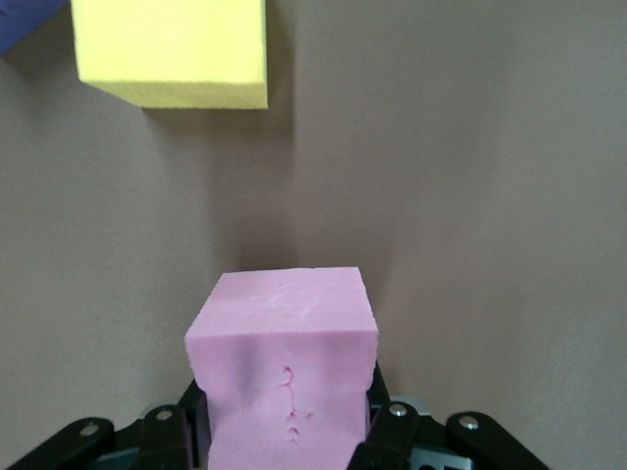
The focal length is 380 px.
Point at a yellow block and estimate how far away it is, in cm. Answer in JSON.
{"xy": [155, 53], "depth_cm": 11.9}
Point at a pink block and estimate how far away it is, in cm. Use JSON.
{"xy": [281, 342], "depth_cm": 11.6}
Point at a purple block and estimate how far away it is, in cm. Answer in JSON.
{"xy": [23, 17], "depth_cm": 15.6}
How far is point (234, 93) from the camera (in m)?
0.14
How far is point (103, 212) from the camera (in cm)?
18.4
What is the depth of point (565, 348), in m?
0.23
